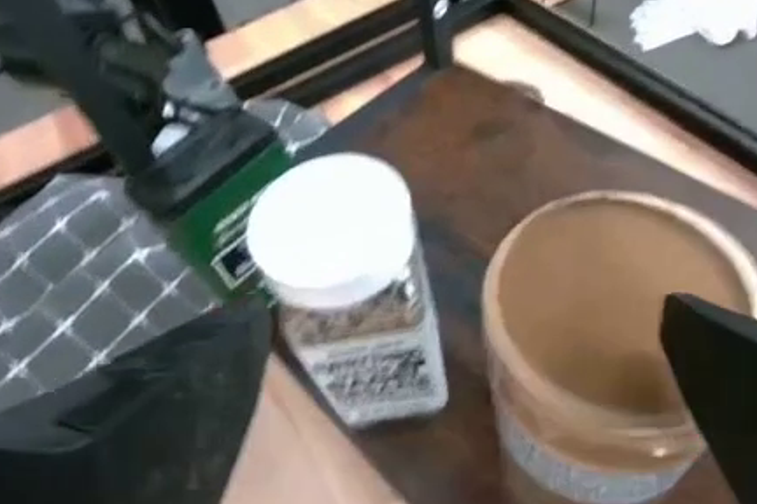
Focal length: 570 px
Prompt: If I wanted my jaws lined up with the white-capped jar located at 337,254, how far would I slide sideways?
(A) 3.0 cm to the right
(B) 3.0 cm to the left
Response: B

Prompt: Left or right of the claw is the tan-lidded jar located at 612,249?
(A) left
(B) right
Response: B

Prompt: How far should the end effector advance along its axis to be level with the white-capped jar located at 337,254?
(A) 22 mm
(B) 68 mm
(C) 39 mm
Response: C

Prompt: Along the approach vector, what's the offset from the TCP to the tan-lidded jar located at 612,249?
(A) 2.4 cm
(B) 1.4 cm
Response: A

